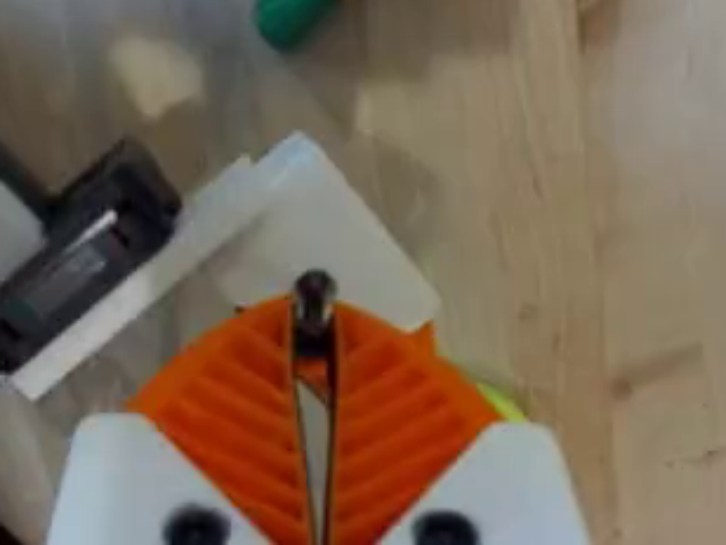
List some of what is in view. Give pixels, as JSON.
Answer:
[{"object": "dark screw", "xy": [317, 296]}]

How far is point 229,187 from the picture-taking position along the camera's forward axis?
0.684 feet

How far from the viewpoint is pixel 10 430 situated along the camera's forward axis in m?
0.401

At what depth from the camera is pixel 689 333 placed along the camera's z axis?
429 mm

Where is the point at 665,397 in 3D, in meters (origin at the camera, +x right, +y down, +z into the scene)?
(0.149, 0.062, 0.438)

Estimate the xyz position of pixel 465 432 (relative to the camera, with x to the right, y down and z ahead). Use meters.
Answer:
(0.016, 0.025, 0.135)

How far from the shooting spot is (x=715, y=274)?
42.2cm

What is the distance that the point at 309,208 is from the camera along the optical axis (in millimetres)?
205

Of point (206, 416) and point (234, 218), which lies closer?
point (206, 416)

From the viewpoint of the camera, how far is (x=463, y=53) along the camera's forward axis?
1.241 ft

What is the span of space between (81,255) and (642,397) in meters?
0.328

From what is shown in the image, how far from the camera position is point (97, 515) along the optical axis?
0.385 feet

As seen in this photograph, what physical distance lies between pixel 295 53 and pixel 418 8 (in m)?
0.055

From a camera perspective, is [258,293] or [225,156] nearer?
[258,293]

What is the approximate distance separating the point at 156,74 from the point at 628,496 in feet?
1.027

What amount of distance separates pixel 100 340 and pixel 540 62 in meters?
0.259

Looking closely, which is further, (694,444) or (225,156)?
(694,444)

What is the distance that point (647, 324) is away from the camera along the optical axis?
42.5cm
